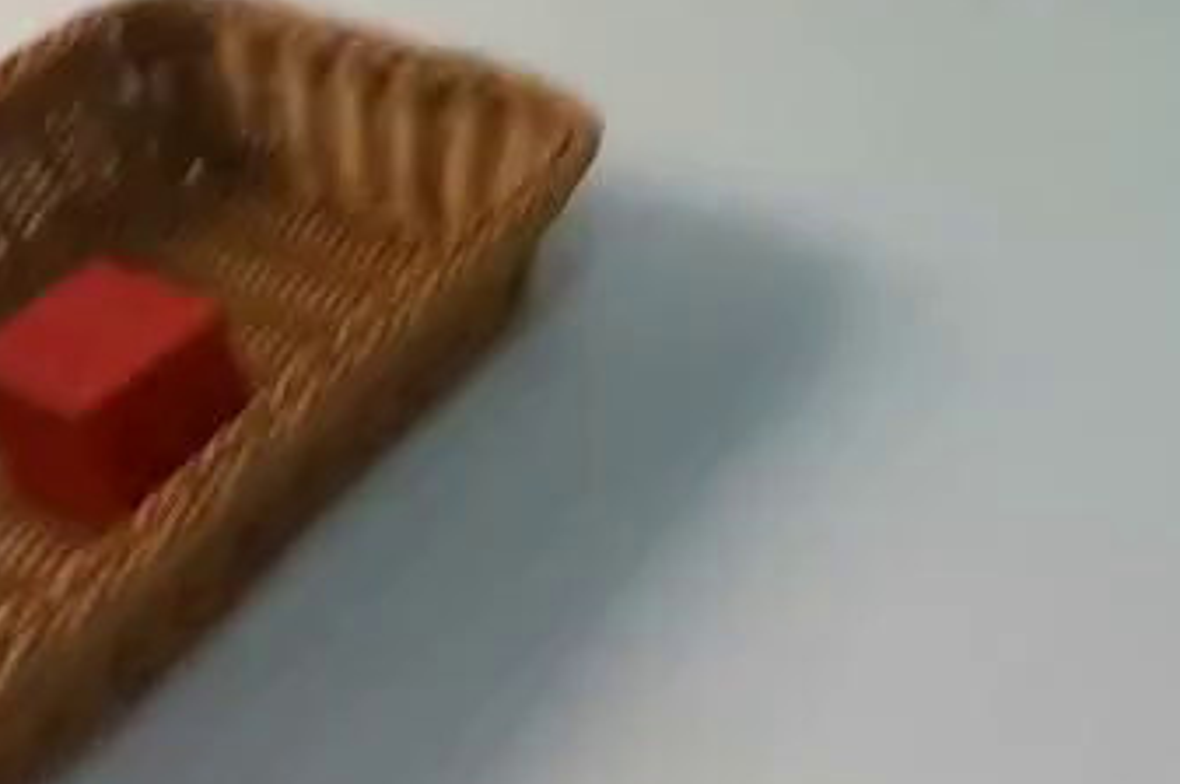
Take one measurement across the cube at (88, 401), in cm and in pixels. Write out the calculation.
Physical span ≈ 7.0 cm
Edges: (2, 463), (216, 311)
Span in pixels = √((216 - 2)² + (463 - 311)²) = 262 px
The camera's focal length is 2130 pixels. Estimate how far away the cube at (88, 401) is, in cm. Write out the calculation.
Distance = focal length × physical span / span in pixels = 2130 × 7.0 / 262 = 56.9 cm
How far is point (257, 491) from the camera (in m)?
0.56
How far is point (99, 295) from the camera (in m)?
0.61
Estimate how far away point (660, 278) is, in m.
0.69
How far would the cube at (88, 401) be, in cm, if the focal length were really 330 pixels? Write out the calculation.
Distance = focal length × physical span / span in pixels = 330 × 7.0 / 262 = 8.8 cm
